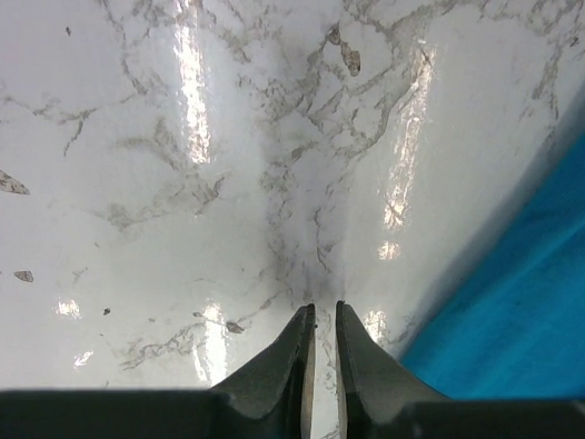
From the fingertips, how far forward (along the gripper axis) is the blue cloth near (x=567, y=261)? Answer in cm. Tell me briefly. -> The blue cloth near (x=567, y=261): 0.9 centimetres.
The blue cloth near (x=567, y=261), relative to the gripper: left side or right side? Tell me briefly. -> Confirmed: right.
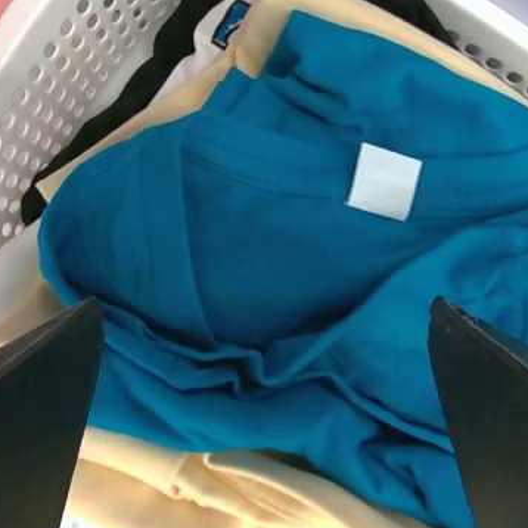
From the fingertips, how far forward (along the gripper axis) is the basket near (x=22, y=130)? Answer in cm. Tell me briefly. -> The basket near (x=22, y=130): 10.8 centimetres.
The basket near (x=22, y=130), relative to the gripper: left side or right side? Tell me briefly. -> Confirmed: left.
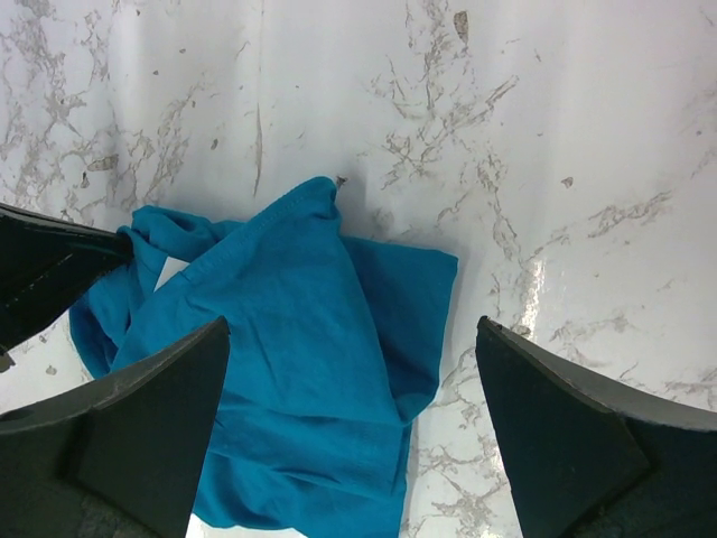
From the fingertips, how far forward (along the gripper axis) is the teal t-shirt near (x=304, y=370)? Answer in cm. Tell me briefly. -> The teal t-shirt near (x=304, y=370): 2.0 centimetres.
The teal t-shirt near (x=304, y=370), relative to the gripper: left side or right side? Tell me briefly. -> Confirmed: left.
